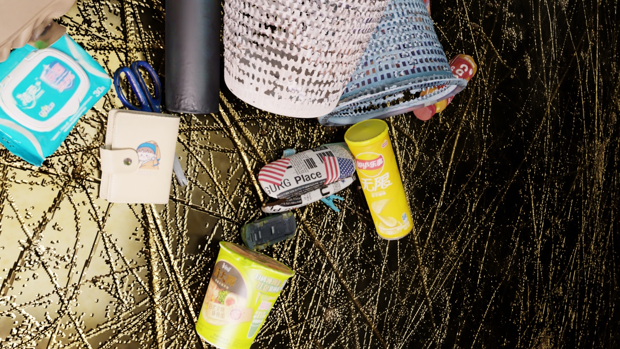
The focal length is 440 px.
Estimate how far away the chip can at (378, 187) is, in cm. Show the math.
Opposite edges: (362, 120), (401, 238)
Physical span across the view: about 21.2 cm
Span in pixels = sqrt((401 - 362)^2 + (238 - 120)^2) = 124 px
Depth = focal length * physical span / span in pixels = 440 * 21.2 / 124 = 75.2 cm
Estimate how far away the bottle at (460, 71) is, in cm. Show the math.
Opposite edges: (471, 57), (418, 118)
Physical span across the view: about 16.3 cm
Span in pixels = sqrt((471 - 418)^2 + (118 - 57)^2) = 81 px
Depth = focal length * physical span / span in pixels = 440 * 16.3 / 81 = 88.5 cm
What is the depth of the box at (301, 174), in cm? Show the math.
Opposite edges: (258, 177), (355, 178)
Physical span across the view: about 14.9 cm
Span in pixels = sqrt((355 - 258)^2 + (178 - 177)^2) = 97 px
Depth = focal length * physical span / span in pixels = 440 * 14.9 / 97 = 67.6 cm
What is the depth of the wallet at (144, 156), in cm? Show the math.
Opposite edges: (138, 110), (138, 203)
Physical span across the view: about 11.3 cm
Span in pixels = 203 - 110 = 93 px
Depth = focal length * physical span / span in pixels = 440 * 11.3 / 93 = 53.5 cm
